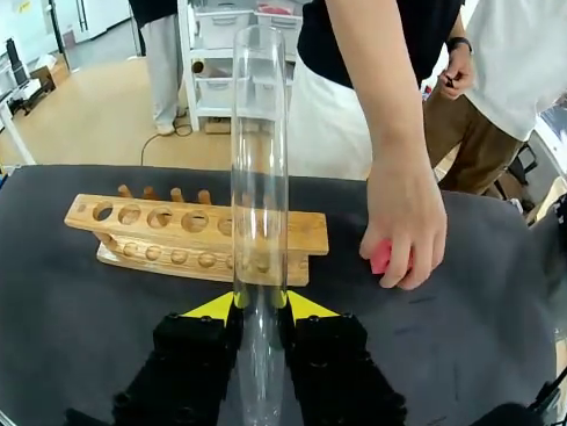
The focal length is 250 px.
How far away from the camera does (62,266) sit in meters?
0.209

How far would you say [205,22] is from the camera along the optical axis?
36.29 inches

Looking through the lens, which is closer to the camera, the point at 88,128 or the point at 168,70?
the point at 168,70

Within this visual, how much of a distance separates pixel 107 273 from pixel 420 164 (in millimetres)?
348

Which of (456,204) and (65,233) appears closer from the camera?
(65,233)

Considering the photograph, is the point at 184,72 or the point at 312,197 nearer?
the point at 312,197

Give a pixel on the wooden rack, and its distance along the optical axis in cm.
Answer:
(167, 238), 17.4 cm

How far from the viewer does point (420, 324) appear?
9.21 inches

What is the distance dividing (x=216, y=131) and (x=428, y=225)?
59.94 inches

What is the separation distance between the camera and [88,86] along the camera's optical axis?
190.6 cm

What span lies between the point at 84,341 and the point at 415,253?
361 millimetres

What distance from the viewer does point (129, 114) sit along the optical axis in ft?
5.232

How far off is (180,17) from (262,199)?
54.08 inches

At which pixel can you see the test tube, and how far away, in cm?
(260,166), 9.2 cm

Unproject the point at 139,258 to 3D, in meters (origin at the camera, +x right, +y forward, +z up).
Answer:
(-0.152, 0.226, -0.049)

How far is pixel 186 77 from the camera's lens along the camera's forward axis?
1.197m

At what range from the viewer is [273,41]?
88mm

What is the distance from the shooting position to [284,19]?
89.9cm

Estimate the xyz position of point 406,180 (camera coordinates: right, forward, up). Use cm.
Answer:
(11.5, 20.7, 2.9)
